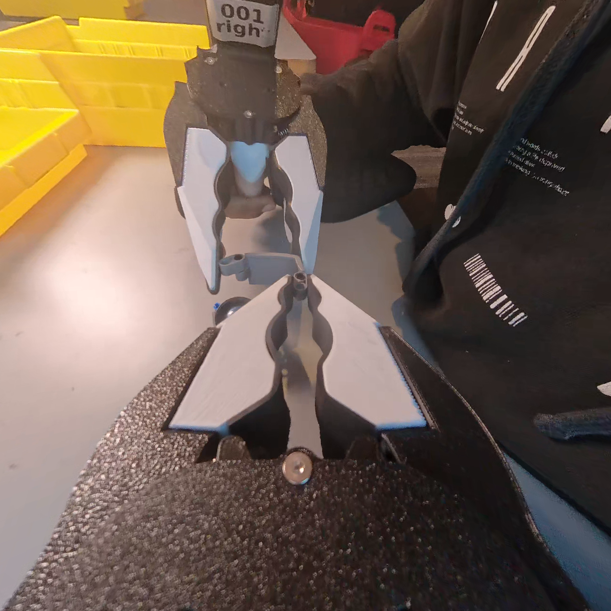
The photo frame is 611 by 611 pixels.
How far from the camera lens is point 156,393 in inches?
2.81

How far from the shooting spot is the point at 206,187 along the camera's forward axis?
15.3 cm

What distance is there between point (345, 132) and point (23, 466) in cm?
38.9

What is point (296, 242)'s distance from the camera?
0.533 feet

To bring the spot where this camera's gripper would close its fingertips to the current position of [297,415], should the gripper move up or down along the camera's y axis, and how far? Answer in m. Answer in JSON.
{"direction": "down", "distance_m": 0.087}

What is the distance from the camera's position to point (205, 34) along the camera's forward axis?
0.42 meters

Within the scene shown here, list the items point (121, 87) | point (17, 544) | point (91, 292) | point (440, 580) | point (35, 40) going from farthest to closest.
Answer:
point (35, 40)
point (121, 87)
point (91, 292)
point (17, 544)
point (440, 580)

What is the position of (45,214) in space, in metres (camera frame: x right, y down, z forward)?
(-0.282, -0.098, 0.277)

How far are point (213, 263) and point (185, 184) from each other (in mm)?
50

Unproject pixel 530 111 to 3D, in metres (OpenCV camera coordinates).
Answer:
(0.123, -0.106, 0.140)

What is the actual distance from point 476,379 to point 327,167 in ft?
0.95

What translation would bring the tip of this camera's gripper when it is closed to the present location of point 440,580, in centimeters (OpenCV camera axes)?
(2.1, 5.6, -11.4)

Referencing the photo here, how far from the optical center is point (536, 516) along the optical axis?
14.4 centimetres

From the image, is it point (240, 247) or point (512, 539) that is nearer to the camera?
point (512, 539)

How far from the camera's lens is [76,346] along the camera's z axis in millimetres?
191

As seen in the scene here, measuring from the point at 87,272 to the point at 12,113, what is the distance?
0.28 meters

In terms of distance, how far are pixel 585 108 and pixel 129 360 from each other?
0.31m

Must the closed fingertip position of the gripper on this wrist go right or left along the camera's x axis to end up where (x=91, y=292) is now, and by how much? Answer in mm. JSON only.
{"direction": "left", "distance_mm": 184}

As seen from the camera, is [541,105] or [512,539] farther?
[541,105]

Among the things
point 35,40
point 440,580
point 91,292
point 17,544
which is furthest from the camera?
point 35,40

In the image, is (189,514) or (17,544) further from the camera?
(17,544)

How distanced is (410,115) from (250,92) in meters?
0.22

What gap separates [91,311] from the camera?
0.686ft

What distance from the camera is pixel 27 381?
174 mm

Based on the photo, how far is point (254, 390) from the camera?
0.237 ft

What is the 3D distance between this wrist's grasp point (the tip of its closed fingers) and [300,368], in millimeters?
71

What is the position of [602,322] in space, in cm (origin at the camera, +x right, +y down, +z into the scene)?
(13.8, 0.8, 11.9)
